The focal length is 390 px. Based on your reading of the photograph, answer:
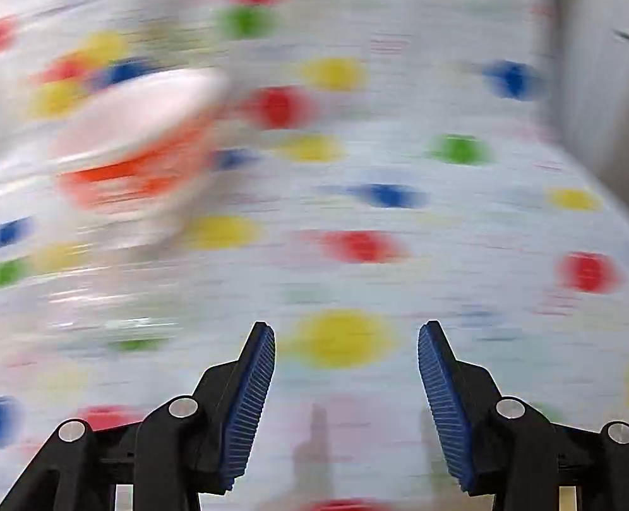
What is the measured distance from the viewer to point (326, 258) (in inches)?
10.61

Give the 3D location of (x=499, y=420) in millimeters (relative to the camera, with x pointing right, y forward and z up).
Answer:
(38, 70, -35)

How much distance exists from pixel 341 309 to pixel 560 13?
0.641 meters

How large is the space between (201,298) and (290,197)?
0.403ft

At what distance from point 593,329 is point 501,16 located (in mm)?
337

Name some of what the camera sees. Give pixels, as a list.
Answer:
- orange-red band (117,172)

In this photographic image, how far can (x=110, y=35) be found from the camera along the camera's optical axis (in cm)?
29.1

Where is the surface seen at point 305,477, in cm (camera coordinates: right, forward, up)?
(-0.6, 17.2, -11.1)

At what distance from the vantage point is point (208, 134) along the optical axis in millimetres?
269

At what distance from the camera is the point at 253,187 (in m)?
0.326

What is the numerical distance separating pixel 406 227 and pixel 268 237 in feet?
0.352

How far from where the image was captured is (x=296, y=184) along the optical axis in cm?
33.3

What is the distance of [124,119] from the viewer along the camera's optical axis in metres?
0.305

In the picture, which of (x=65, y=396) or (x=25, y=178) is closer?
(x=65, y=396)

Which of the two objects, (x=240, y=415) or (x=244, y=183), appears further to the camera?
(x=244, y=183)

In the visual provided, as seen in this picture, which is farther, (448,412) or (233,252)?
(233,252)

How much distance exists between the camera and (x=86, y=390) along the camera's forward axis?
7.42 inches

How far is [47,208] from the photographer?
331 mm
